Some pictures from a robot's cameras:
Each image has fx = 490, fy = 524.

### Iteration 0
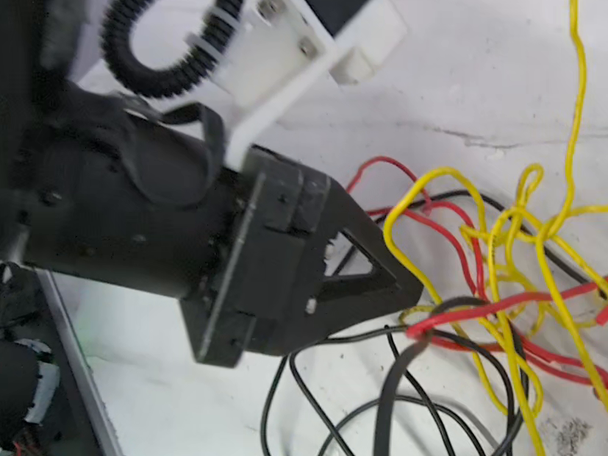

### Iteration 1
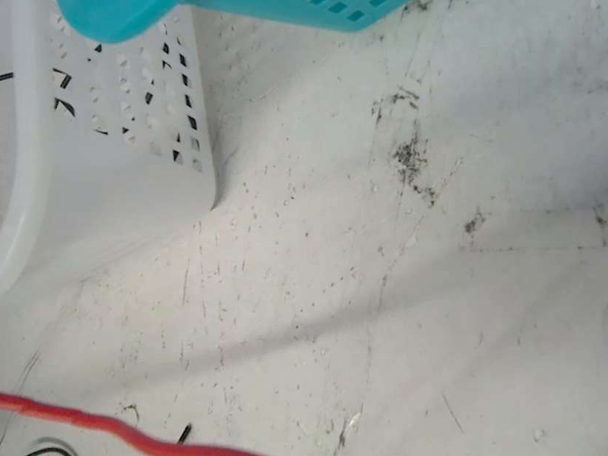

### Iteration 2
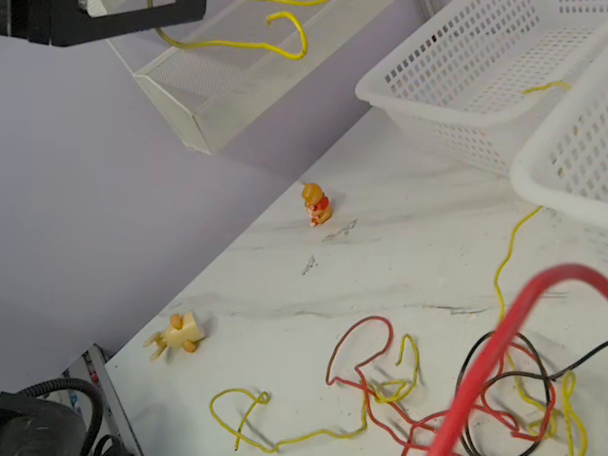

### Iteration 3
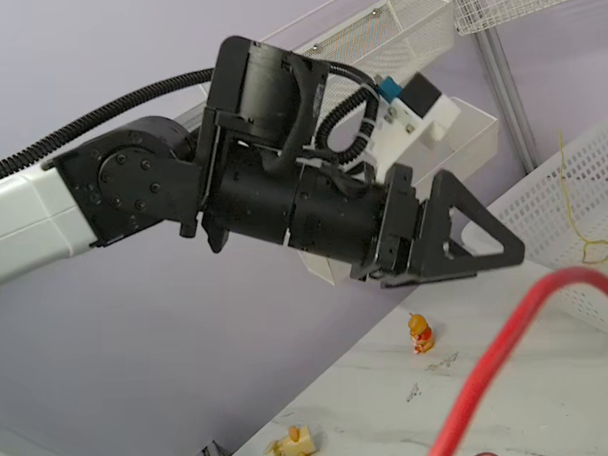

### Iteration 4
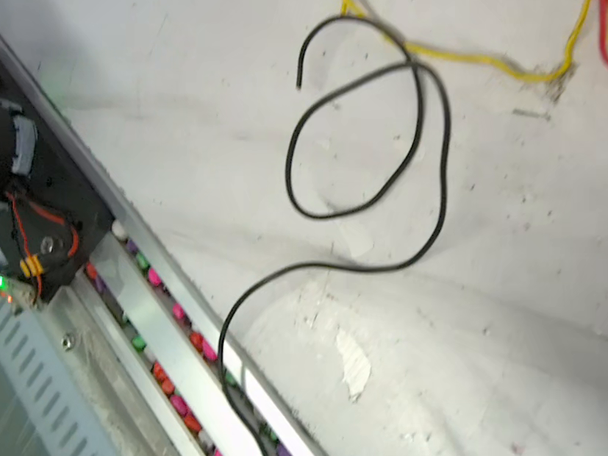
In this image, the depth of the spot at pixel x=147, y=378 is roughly twenty-nine centimetres.
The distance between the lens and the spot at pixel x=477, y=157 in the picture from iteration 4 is twenty-one centimetres.
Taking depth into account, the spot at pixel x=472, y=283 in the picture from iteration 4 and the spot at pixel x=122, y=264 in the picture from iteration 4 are twenty centimetres apart.
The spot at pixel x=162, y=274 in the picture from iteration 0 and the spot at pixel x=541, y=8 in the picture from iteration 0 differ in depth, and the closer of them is the spot at pixel x=162, y=274 in the picture from iteration 0.
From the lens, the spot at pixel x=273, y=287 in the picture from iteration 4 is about twenty-five centimetres away.
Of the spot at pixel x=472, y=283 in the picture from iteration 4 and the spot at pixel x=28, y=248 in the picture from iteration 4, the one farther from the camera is the spot at pixel x=28, y=248 in the picture from iteration 4.
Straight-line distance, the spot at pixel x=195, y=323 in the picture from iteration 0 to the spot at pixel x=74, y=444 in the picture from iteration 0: twenty centimetres.
